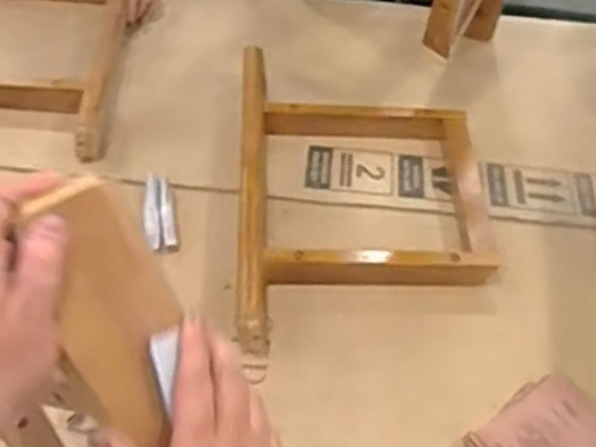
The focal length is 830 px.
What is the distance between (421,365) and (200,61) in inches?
24.68

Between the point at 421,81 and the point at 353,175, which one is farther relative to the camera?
the point at 421,81

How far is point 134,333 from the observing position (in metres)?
0.467

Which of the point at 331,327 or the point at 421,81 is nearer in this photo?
the point at 331,327

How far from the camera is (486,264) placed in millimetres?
1007

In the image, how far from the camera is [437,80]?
1.354 meters

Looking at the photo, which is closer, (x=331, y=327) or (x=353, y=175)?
(x=331, y=327)

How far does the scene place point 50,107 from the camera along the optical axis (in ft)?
4.020

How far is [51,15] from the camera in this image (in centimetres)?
139.0

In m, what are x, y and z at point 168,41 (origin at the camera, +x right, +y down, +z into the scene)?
(-0.208, -0.294, 1.358)

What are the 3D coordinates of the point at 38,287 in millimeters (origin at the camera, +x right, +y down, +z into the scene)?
(-132, 32, 433)

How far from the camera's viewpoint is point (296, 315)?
994mm

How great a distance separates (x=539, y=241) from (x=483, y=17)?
1.398 ft

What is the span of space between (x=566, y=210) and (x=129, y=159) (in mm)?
613

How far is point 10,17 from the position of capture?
4.606 ft

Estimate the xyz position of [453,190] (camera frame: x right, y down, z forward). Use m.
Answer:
(0.216, -0.046, 1.147)

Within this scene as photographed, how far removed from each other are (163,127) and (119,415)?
2.675ft

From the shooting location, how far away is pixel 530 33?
1.394m

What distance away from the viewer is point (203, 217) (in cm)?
112.0

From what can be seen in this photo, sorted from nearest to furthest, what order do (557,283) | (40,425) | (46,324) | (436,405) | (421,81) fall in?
(46,324), (40,425), (436,405), (557,283), (421,81)

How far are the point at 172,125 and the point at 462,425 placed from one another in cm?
61.0

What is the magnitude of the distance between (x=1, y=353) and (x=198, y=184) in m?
0.730

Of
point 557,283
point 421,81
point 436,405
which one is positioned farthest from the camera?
point 421,81
